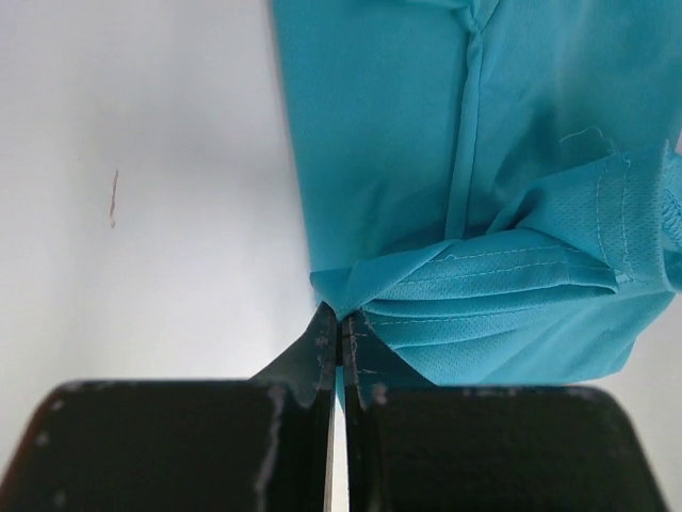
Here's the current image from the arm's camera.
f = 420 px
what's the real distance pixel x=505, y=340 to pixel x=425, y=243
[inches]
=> about 2.2in
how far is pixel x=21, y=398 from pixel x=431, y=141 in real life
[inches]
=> about 9.2in
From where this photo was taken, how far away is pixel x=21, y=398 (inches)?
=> about 7.8in
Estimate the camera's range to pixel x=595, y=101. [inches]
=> about 7.3in
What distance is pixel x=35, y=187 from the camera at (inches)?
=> about 6.5in
